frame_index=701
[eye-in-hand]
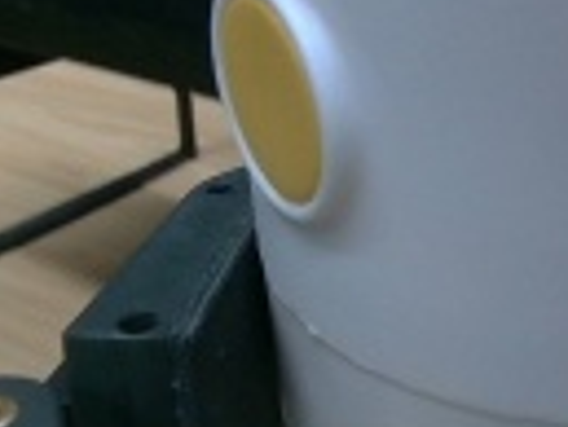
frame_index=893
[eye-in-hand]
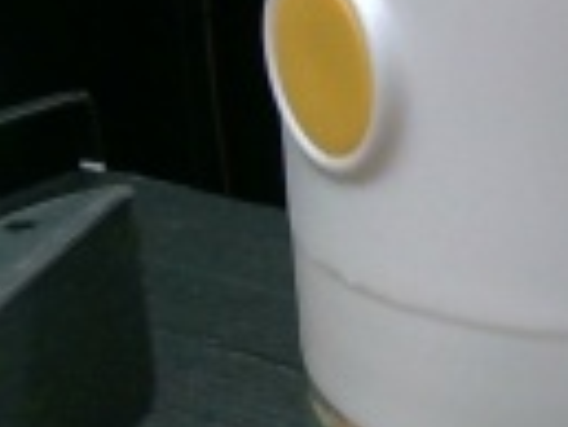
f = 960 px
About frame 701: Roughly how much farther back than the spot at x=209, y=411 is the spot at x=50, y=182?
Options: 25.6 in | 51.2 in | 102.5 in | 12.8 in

12.8 in

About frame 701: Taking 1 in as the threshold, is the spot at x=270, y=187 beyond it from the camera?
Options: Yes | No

Yes

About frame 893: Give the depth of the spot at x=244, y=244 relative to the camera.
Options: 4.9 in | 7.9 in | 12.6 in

12.6 in

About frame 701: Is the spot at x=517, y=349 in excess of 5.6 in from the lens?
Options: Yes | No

No

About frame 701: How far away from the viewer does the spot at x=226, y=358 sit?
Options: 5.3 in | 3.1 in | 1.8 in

3.1 in

